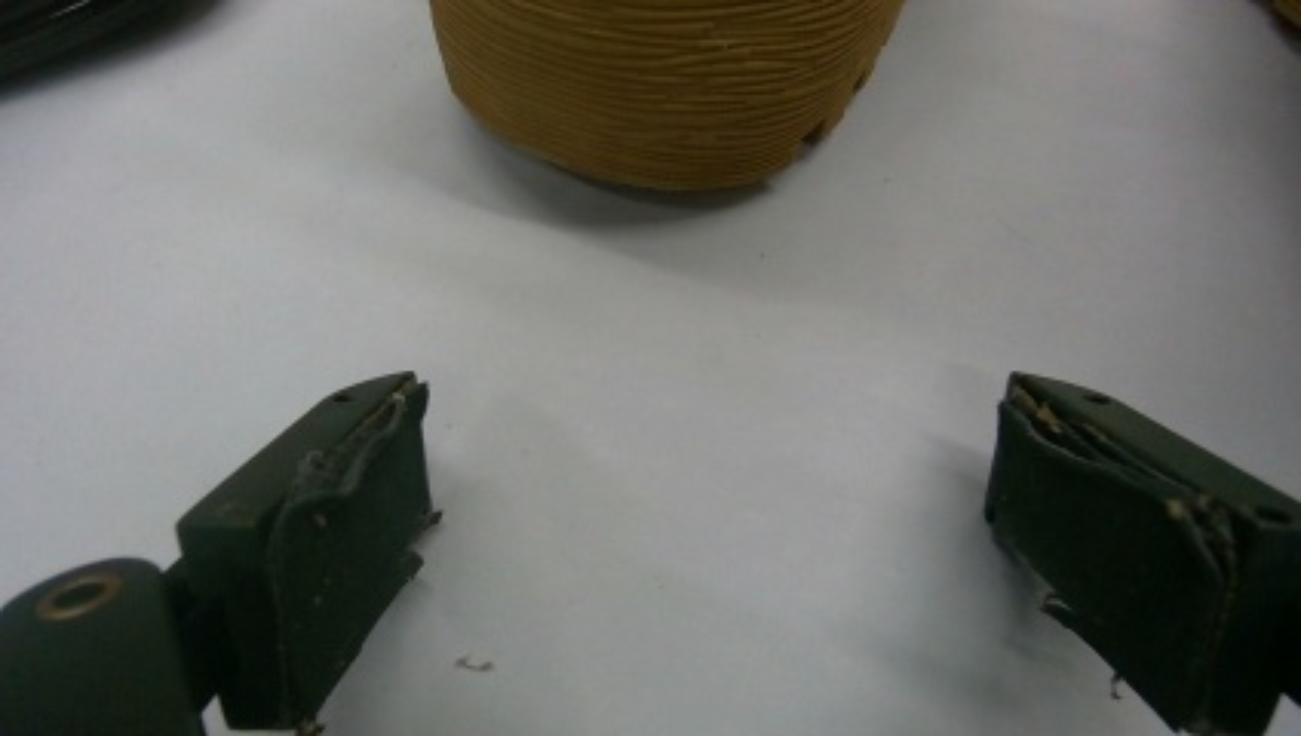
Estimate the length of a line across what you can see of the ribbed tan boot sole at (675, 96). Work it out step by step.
Physical span ≈ 7.5 cm
Endpoints: (455, 96), (854, 96)
Span in the image = 854 − 455 = 399 px
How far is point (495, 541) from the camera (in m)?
0.10
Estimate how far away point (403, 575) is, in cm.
8.9
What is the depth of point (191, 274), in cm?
12.2
